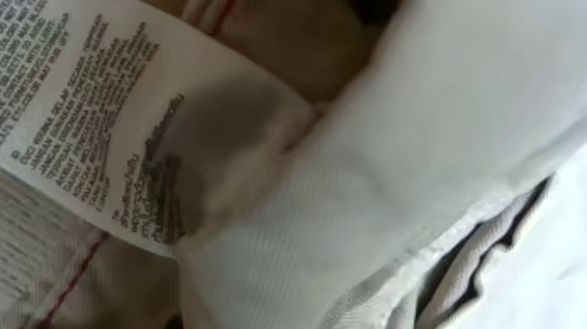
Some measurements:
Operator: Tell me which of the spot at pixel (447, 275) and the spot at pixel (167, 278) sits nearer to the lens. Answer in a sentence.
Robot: Of the spot at pixel (447, 275) and the spot at pixel (167, 278), the lower depth value goes to the spot at pixel (167, 278).
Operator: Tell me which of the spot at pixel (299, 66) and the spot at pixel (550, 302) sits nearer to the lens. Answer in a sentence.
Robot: Of the spot at pixel (299, 66) and the spot at pixel (550, 302), the lower depth value goes to the spot at pixel (299, 66).
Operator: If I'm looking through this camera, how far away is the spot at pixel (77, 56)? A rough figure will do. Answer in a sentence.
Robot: Relative to the camera, the spot at pixel (77, 56) sits at a depth of 177 millimeters.
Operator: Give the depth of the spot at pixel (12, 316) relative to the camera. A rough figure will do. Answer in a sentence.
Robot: Seen from the camera, the spot at pixel (12, 316) lies at a depth of 194 millimeters.
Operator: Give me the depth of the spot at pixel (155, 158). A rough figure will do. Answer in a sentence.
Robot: Seen from the camera, the spot at pixel (155, 158) lies at a depth of 180 millimeters.
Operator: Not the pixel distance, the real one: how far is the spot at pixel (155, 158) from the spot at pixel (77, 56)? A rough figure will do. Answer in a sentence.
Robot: The segment joining the spot at pixel (155, 158) and the spot at pixel (77, 56) has a length of 43 millimeters.
